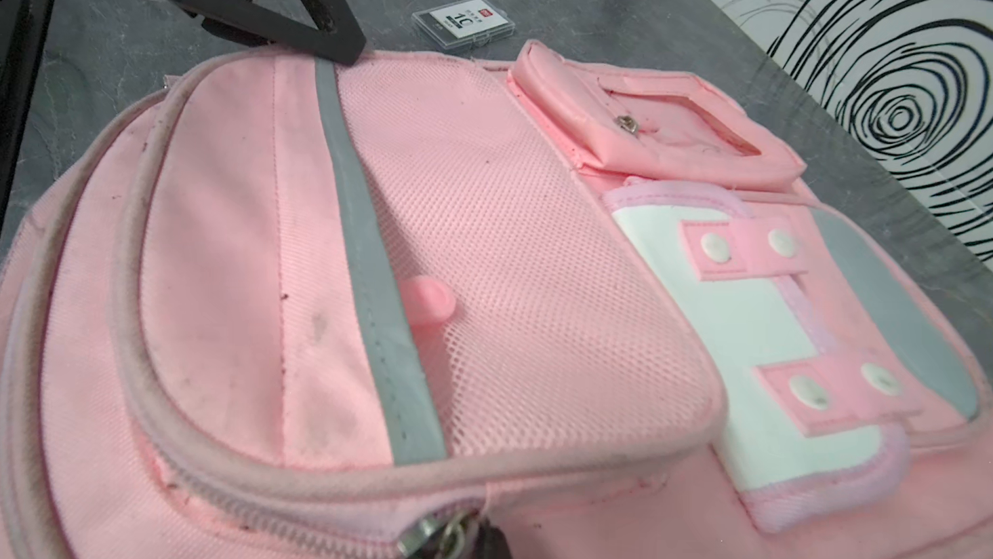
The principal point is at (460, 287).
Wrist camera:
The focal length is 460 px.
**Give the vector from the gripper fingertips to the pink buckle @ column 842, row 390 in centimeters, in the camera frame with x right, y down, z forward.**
[14.0, -1.8, 6.6]

